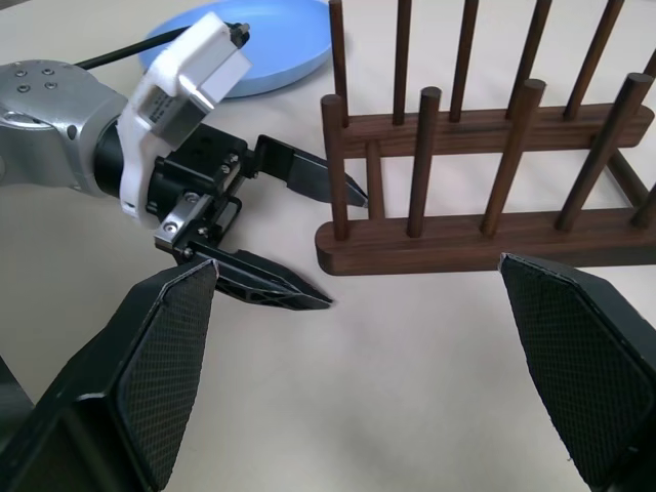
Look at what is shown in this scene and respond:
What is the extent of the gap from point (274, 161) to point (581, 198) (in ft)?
0.555

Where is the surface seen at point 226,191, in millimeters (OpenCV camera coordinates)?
(-52, -29, 216)

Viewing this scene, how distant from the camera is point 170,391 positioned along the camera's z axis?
0.072 metres

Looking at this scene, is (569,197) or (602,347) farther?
(569,197)

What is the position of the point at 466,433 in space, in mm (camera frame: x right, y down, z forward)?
(59, 77, 164)

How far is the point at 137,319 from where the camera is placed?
6.7 centimetres

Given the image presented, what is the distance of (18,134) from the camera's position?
7.48 inches

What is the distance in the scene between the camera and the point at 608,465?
0.064 metres

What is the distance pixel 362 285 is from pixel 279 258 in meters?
0.051

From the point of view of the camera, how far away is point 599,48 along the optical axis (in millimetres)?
236

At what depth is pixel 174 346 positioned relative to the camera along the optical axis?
0.243 feet

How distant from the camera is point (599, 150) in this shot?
0.173m

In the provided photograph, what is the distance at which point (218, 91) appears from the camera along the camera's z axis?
16.4cm

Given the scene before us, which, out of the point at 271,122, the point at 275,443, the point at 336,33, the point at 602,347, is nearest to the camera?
the point at 602,347

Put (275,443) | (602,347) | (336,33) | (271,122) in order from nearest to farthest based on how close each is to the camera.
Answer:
(602,347), (275,443), (336,33), (271,122)

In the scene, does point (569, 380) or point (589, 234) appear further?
point (589, 234)

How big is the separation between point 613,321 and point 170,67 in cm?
15.4

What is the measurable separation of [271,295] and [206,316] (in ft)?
0.331

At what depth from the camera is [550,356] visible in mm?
80

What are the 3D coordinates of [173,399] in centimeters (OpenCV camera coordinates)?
(-2.7, 2.8, 7.3)

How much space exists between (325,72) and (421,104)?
0.758 feet

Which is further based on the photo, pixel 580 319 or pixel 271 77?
pixel 271 77
